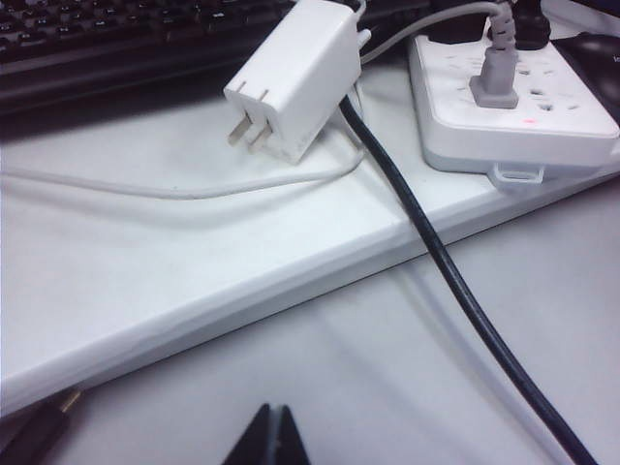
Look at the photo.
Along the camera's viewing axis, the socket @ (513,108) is twenty-two centimetres out.
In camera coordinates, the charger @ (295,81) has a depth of twenty centimetres.
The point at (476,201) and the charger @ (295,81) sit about eleven centimetres from each other.
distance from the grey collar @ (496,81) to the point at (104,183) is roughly nineteen centimetres
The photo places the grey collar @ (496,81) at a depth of twenty-two centimetres.
